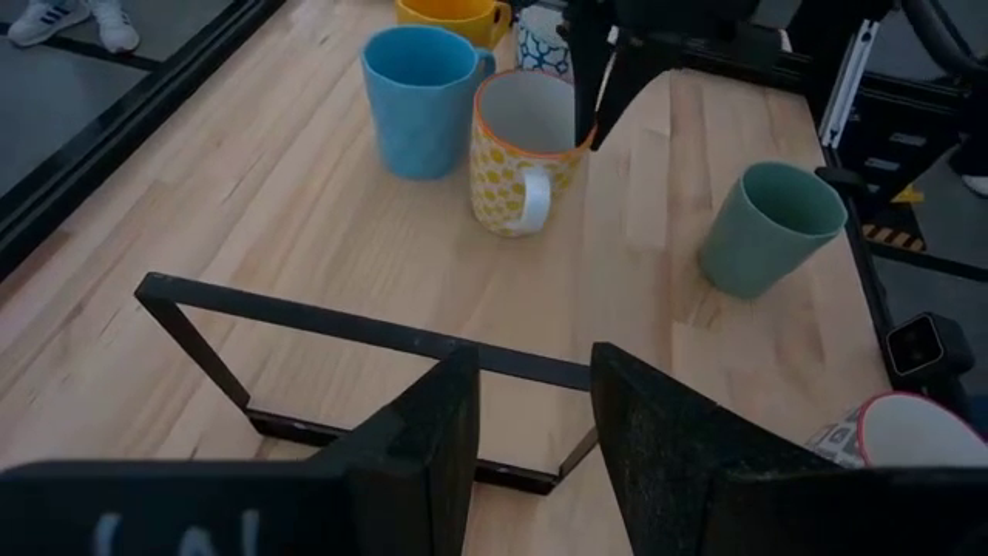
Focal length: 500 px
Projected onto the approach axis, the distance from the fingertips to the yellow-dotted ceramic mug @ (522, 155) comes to 22.9 centimetres.
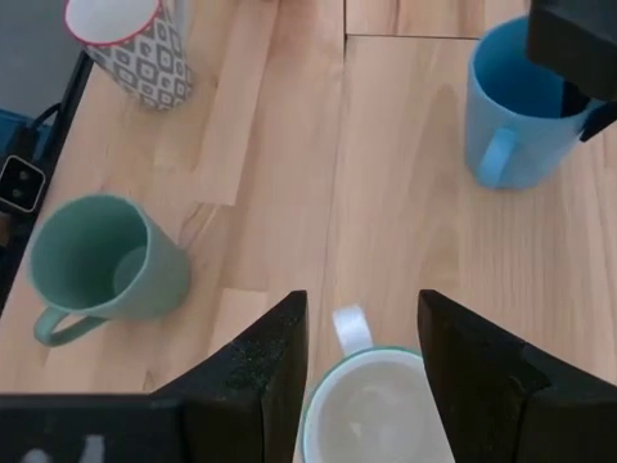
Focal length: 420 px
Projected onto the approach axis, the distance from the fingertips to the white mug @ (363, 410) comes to 6.7 centimetres.
